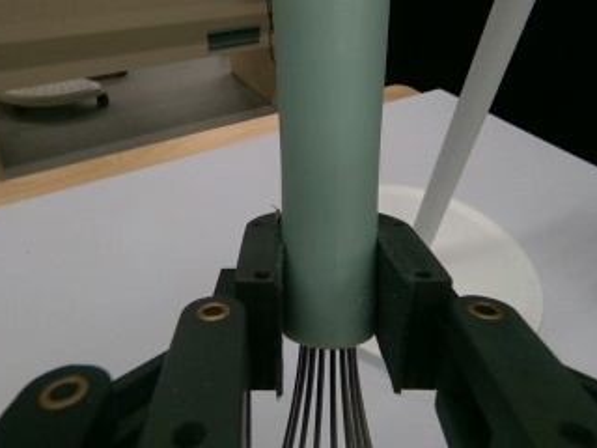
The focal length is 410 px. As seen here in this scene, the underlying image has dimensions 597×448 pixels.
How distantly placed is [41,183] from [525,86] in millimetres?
1213

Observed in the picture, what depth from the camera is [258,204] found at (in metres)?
0.402

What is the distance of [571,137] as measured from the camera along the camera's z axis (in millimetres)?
1089

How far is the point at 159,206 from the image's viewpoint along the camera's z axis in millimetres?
387

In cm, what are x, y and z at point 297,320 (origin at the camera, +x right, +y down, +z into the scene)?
(0.0, 2.2, 9.3)

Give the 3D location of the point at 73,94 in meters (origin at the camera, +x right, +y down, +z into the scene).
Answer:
(-0.902, -0.520, 1.578)

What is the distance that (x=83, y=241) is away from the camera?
1.133ft

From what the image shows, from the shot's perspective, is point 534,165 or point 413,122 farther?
point 413,122

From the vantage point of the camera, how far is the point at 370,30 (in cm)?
8.0

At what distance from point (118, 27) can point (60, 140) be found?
0.546 meters

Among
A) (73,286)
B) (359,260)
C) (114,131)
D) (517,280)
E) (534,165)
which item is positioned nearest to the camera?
(359,260)

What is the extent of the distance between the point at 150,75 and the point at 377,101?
7.023 ft

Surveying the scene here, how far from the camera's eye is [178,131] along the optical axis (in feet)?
5.272

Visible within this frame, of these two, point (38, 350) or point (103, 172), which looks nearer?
point (38, 350)

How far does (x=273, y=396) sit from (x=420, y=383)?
200 mm

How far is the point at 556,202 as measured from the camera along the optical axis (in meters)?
0.441

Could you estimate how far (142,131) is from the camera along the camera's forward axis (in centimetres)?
158.9

